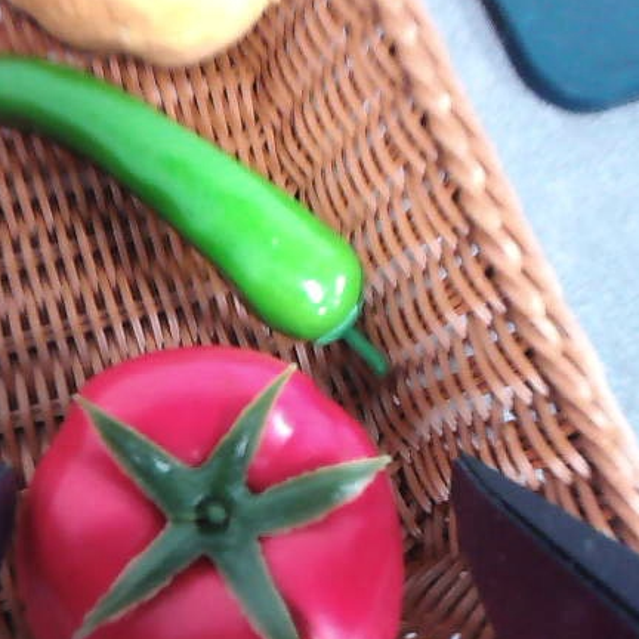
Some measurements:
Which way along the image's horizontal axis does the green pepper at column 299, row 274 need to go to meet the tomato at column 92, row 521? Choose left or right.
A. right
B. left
B
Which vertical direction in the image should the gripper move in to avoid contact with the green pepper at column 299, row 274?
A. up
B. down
B
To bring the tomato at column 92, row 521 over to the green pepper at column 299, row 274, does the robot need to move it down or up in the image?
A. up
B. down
A
